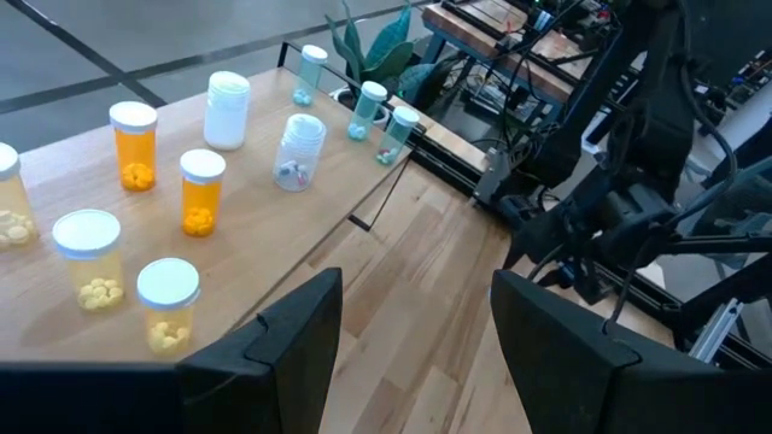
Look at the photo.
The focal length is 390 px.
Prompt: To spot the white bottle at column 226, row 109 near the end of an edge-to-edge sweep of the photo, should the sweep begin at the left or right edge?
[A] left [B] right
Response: [B]

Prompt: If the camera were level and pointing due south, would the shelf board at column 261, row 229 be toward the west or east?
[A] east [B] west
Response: [A]

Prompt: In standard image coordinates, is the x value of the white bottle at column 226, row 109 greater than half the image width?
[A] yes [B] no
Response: [B]

